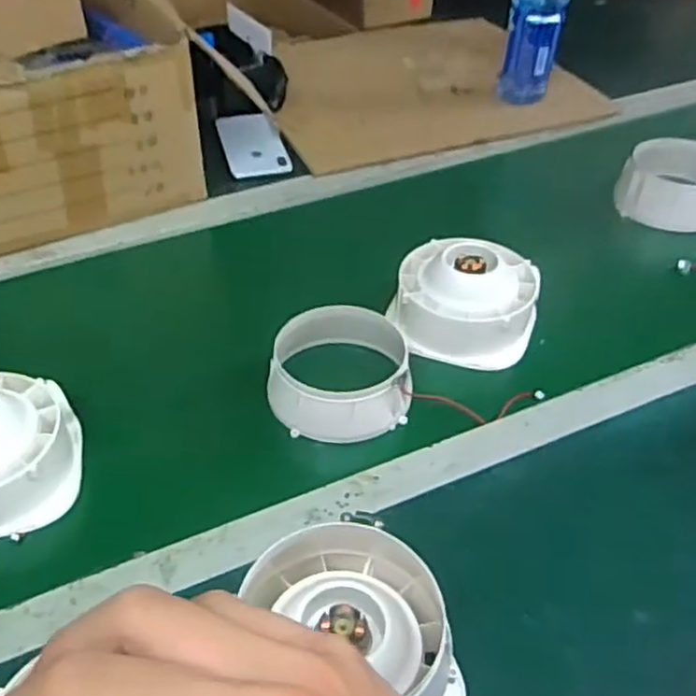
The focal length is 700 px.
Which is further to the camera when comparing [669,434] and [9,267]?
[9,267]

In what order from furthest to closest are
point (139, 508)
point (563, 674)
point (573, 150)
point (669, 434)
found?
point (573, 150)
point (139, 508)
point (669, 434)
point (563, 674)

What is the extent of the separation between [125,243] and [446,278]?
363 millimetres

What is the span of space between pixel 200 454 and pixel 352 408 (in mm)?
262

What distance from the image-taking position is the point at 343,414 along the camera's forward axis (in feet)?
1.89

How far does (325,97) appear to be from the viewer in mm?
1039

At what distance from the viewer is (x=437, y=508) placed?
0.52 metres

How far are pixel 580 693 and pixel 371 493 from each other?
0.659 ft

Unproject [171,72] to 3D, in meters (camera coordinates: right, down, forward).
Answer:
(-0.180, -0.270, 0.754)

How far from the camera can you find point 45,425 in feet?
1.76

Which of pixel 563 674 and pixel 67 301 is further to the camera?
pixel 67 301

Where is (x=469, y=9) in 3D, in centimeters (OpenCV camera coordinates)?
(24.3, -67.2, 157.6)

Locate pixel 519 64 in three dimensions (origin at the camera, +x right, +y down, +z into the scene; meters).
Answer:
(0.224, -0.362, 1.010)

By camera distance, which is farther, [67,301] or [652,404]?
[67,301]

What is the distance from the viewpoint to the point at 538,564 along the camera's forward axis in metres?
0.50

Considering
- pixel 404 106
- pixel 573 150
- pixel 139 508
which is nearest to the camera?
pixel 139 508

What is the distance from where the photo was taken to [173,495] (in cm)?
73.5

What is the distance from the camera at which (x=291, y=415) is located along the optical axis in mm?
585

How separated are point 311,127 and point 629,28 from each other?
90.3 centimetres

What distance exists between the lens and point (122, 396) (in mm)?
754

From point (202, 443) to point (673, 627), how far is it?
0.50 metres

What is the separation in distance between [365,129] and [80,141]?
40.1cm

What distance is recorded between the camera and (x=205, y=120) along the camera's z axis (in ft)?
3.15
